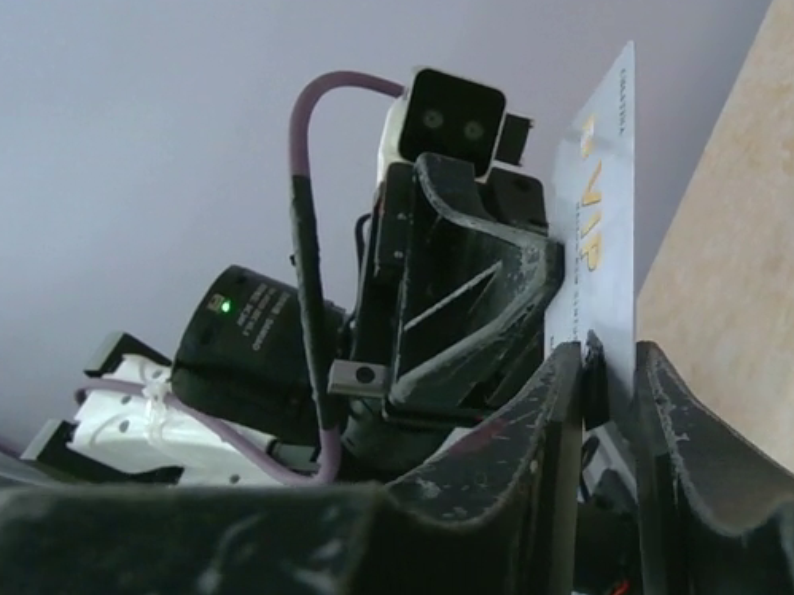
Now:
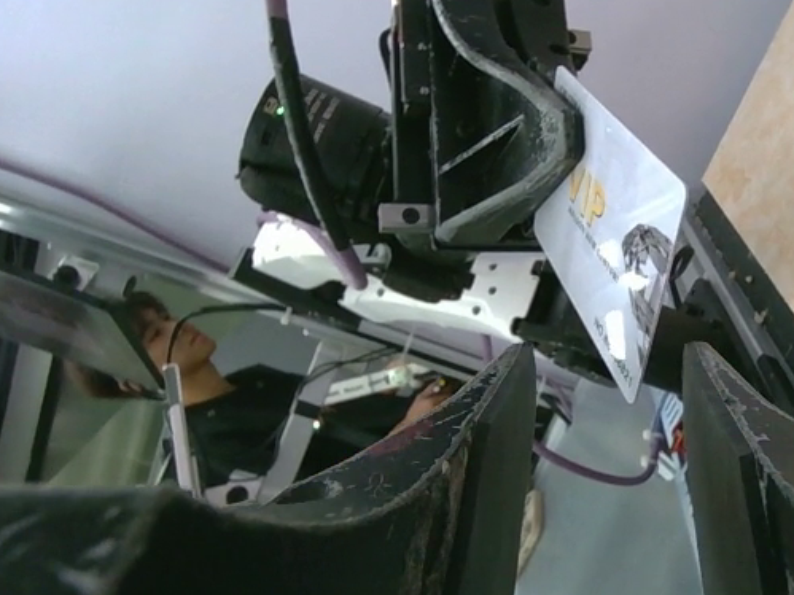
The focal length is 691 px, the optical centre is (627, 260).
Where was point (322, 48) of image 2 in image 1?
[224, 250]
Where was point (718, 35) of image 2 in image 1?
hidden
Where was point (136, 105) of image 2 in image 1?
[6, 310]
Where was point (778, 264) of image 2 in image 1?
hidden
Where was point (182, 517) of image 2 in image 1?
on the gripper
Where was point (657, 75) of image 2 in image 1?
hidden
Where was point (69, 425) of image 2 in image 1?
out of view
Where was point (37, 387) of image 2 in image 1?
out of view
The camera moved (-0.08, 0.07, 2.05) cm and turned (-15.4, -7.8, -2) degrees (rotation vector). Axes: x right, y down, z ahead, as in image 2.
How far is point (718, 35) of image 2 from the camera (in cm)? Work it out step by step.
In image 1: hidden, so can't triangulate
Depth by eye ≈ 74.1 cm
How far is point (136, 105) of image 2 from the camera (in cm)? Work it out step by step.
In image 1: (6, 310)
Lens distortion: too large to triangulate
Depth by eye ≈ 69.9 cm
